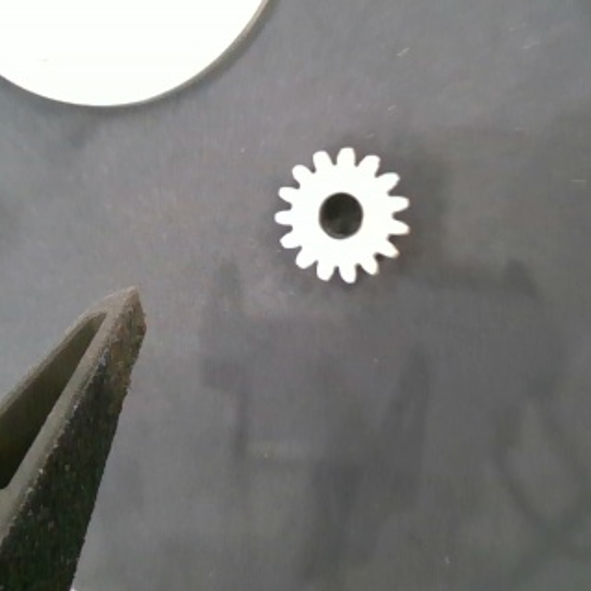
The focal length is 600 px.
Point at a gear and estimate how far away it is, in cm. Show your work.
Location: (341, 223)
Opposite edges: (303, 165), (377, 258)
Apparent size = √((377 − 303)² + (258 − 165)²) = 119 px
Real size ≈ 3.8 cm
Depth = focal length × real size ÷ apparent size = 600 × 3.8 ÷ 119 = 19.2 cm
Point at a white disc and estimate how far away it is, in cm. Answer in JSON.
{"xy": [95, 52], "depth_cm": 20.2}
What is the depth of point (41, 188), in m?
0.227
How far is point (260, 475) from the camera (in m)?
0.247
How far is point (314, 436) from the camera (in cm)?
24.0
